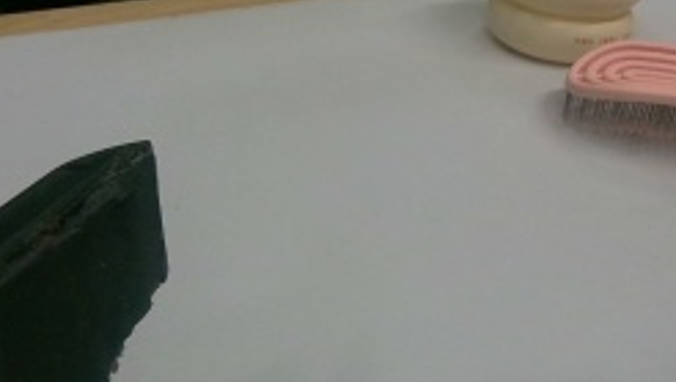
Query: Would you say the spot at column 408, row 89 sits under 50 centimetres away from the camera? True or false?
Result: true
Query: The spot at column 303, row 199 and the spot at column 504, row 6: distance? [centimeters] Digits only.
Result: 21.4
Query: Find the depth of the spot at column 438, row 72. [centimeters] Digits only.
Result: 37.2
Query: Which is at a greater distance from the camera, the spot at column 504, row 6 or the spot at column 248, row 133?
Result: spot at column 504, row 6
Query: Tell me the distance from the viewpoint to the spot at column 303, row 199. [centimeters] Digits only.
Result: 27.1
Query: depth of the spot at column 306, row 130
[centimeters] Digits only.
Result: 31.6
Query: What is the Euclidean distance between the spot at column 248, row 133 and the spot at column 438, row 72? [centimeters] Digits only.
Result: 13.2
